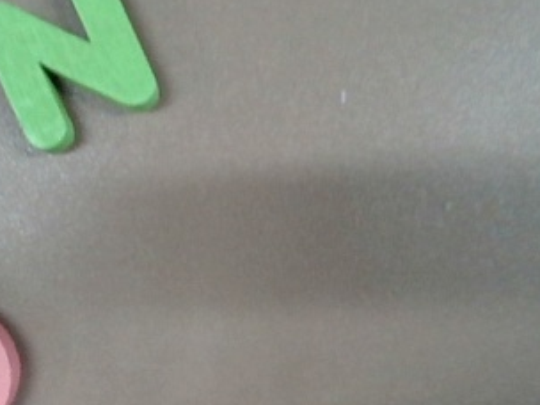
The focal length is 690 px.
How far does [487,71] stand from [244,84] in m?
0.05

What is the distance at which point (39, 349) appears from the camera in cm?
14.8

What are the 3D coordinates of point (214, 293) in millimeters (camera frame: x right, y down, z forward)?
(-13, 20, 152)

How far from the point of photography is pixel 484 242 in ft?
0.52

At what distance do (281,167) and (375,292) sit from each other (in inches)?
1.36

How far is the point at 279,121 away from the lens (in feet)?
0.50

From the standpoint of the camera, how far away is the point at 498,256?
158 mm

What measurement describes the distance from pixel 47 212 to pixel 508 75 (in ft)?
0.34

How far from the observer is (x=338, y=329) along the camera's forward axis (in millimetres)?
154

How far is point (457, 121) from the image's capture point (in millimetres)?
157

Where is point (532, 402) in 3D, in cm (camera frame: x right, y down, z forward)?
(5.9, 4.6, 15.9)

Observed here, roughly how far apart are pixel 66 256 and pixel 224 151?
0.04 meters

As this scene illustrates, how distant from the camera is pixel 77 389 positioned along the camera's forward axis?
14.9 centimetres

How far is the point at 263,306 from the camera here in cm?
15.3

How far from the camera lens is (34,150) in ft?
0.48

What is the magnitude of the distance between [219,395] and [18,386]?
0.04 m

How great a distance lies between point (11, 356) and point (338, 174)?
0.08 metres

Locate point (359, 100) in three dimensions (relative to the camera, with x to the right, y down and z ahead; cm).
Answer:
(1.9, -2.1, 15.5)
